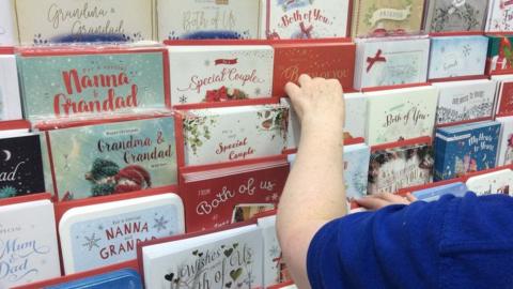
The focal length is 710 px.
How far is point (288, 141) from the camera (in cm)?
85.8
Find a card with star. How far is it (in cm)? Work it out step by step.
Pixel: (117, 229)
Edge pixels: (61, 248), (183, 207)
Apparent size = sqrt((183 - 61)**2 + (248 - 207)**2) = 129 px
Actual size ~ 14.0 cm
Distance from the camera = focal length * actual size / apparent size = 710 * 14.0 / 129 = 77.1 cm
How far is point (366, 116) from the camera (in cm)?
91.4
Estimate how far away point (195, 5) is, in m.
0.782
